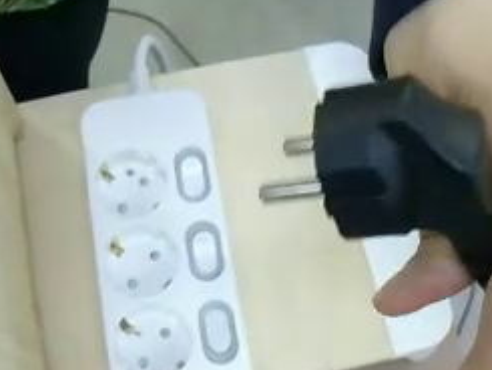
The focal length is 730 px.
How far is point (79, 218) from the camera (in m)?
0.405
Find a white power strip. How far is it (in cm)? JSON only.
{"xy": [159, 230], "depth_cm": 36.5}
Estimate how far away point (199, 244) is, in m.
0.375
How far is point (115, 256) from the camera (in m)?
0.360
